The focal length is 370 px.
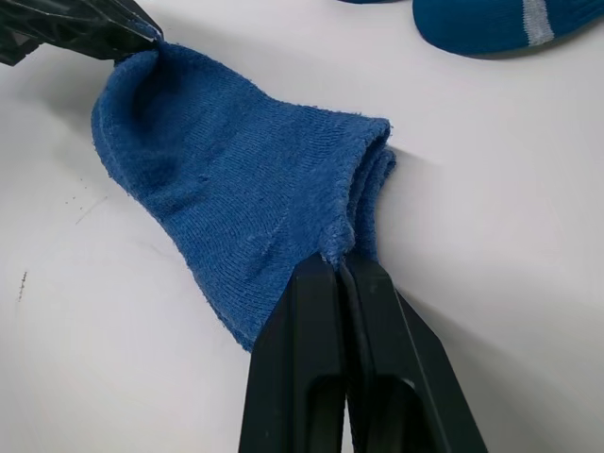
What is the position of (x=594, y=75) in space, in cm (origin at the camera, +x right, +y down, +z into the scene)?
(11.5, -5.9, 14.2)

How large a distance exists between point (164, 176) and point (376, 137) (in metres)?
0.091

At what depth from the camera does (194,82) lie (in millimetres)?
179

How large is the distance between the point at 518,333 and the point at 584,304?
0.86 inches

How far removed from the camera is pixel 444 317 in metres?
0.119

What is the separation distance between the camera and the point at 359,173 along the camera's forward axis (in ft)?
0.418

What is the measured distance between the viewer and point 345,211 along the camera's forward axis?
0.106m

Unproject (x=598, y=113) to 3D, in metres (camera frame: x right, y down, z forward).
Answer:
(0.111, -0.042, 0.136)

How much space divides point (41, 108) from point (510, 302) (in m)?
0.292

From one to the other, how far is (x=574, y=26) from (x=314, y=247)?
14.2cm

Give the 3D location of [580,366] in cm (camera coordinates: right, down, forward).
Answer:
(8.1, 4.0, 10.5)

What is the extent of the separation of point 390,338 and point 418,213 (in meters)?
0.080

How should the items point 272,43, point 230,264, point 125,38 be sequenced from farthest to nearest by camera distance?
point 272,43 → point 125,38 → point 230,264

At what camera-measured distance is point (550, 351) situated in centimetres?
10.8

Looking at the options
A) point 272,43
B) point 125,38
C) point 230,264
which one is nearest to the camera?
point 230,264

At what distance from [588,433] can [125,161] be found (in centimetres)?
18.2

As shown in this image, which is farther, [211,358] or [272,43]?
[272,43]

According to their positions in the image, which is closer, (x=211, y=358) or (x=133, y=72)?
(x=211, y=358)

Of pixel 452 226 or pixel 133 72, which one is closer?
pixel 452 226

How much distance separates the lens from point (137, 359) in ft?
0.467

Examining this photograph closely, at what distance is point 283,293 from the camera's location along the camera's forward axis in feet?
0.247

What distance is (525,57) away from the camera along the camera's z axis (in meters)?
0.154

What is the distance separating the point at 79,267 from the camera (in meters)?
0.172
